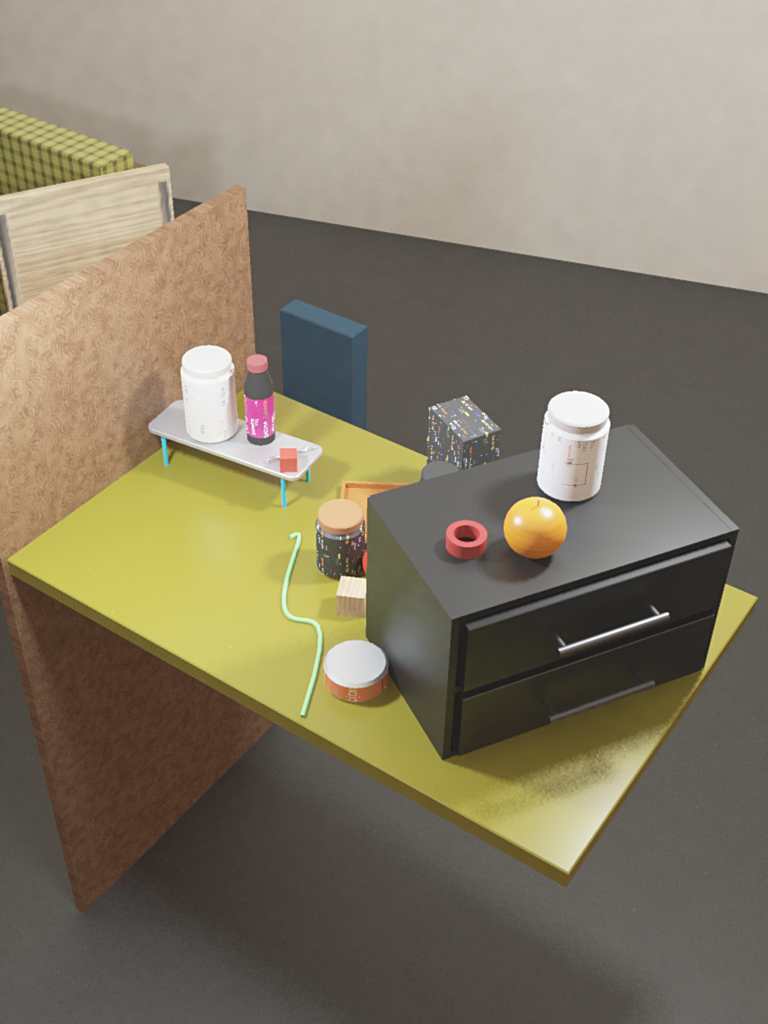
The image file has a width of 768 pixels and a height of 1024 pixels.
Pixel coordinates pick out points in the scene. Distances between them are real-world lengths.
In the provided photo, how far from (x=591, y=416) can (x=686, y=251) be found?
2913 mm

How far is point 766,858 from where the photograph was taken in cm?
257.2

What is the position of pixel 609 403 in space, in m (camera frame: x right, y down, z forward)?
(0.658, -0.316, 3.774)

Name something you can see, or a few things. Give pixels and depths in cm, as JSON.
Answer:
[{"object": "jar", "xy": [573, 446], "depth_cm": 155.8}]

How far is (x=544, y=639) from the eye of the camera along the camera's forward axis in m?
1.532

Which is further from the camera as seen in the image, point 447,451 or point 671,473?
point 447,451

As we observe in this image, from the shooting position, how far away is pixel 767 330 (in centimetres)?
409.6

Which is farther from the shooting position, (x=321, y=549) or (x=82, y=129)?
(x=82, y=129)

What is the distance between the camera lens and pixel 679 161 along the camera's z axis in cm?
409.0

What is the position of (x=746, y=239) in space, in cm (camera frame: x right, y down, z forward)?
(117.1, -88.1, 418.2)

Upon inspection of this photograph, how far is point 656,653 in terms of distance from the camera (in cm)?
165.1

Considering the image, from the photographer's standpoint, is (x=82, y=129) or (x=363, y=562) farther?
(x=82, y=129)

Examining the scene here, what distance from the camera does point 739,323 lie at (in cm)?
412.6

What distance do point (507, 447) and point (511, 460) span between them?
1931 millimetres

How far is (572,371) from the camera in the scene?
3.900m

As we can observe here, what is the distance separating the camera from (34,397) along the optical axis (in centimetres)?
180.5

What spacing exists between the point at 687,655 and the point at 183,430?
0.842m

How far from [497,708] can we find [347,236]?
320.3cm
